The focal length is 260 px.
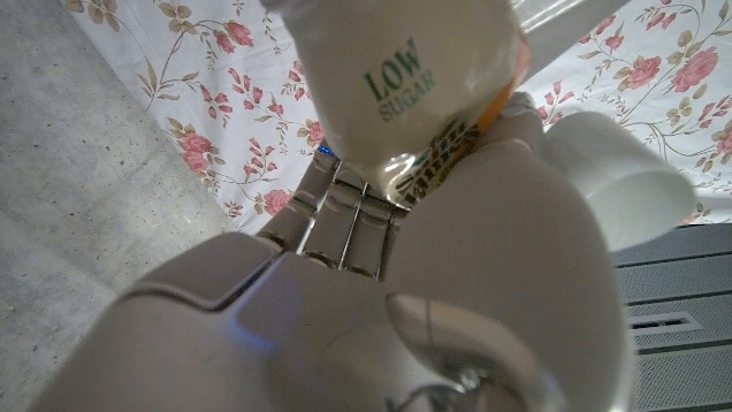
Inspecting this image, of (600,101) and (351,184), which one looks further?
(600,101)

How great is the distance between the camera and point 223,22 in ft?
1.353

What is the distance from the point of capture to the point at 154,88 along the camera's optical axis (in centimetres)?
47.2

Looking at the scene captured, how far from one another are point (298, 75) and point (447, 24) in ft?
1.454

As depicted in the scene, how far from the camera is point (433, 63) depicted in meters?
0.074

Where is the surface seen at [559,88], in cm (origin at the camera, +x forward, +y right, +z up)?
(46.1, 34.9, 19.5)

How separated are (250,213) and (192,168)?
0.505 ft

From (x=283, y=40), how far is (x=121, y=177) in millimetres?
443

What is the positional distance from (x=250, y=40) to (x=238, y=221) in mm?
408

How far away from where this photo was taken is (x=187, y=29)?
418mm

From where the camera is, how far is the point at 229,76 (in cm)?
46.1

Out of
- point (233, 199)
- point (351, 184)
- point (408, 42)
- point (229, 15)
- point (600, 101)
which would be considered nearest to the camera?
point (408, 42)

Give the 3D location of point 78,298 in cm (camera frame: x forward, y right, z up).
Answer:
(44.1, -49.2, -14.8)

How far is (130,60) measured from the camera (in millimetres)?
443

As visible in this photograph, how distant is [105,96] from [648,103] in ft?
3.455

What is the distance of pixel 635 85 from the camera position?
0.455 m

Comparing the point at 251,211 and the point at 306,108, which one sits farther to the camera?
the point at 251,211

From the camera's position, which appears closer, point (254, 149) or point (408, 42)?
point (408, 42)

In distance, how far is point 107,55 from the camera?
43.8cm

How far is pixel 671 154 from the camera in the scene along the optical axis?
1.729 feet

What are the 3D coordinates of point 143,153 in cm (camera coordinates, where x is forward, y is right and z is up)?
(60.7, -51.8, 11.2)

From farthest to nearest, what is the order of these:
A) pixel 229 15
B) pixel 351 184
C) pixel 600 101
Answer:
1. pixel 600 101
2. pixel 229 15
3. pixel 351 184

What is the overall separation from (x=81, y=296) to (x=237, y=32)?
494mm
